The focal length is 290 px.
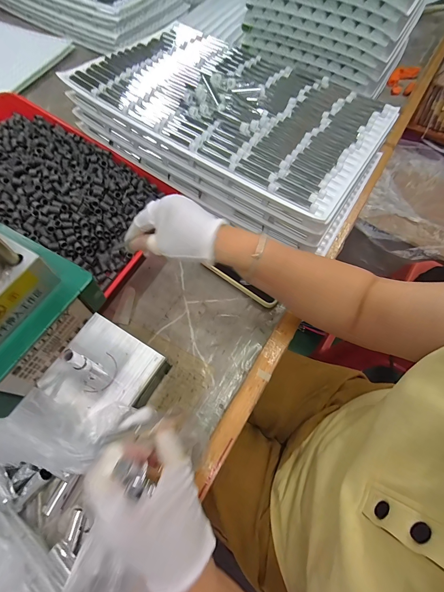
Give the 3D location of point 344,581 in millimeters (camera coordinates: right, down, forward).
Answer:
(87, 204, 206)

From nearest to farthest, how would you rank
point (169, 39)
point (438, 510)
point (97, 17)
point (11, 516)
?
point (438, 510) < point (11, 516) < point (169, 39) < point (97, 17)

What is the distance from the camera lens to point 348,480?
26.3 centimetres

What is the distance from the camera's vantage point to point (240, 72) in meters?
0.534

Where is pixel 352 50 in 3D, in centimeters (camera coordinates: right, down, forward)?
(25.6, -48.3, 56.8)

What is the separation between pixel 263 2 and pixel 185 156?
0.418m

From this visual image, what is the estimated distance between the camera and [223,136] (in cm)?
45.3

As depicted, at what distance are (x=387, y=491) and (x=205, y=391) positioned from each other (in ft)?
0.778

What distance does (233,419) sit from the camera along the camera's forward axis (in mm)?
370

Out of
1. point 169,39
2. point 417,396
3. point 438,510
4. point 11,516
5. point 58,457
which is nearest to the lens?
point 438,510

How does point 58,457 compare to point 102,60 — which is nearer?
point 58,457

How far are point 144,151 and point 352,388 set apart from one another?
0.515m

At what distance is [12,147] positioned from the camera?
487 millimetres

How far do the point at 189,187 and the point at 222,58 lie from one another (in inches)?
11.06

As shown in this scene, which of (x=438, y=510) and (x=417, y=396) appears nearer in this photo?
(x=438, y=510)

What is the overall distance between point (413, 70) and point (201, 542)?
118.0cm

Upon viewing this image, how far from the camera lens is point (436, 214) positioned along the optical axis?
33.70 inches

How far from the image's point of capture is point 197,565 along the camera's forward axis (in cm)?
22.6

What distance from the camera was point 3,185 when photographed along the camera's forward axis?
1.486ft

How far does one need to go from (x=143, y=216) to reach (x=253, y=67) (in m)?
0.435

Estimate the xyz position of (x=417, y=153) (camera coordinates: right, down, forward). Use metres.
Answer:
(0.630, -0.461, 0.932)

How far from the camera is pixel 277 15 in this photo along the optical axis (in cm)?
58.1

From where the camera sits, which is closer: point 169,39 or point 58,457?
point 58,457
